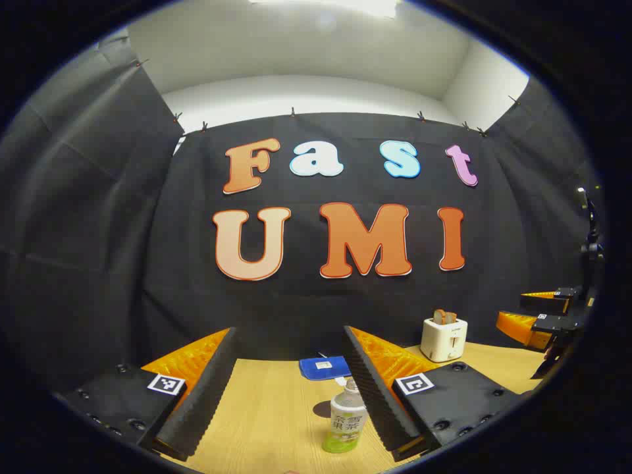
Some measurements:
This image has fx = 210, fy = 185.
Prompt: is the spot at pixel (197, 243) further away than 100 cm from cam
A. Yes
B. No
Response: B.

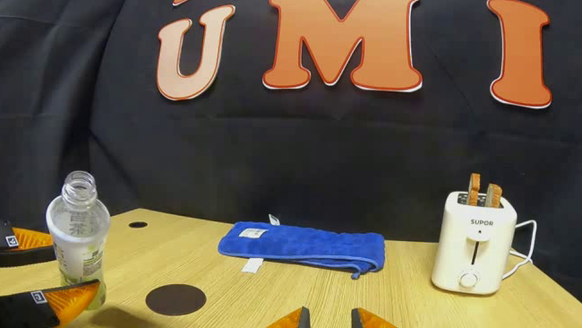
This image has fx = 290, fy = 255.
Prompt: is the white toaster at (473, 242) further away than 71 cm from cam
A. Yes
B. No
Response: B.

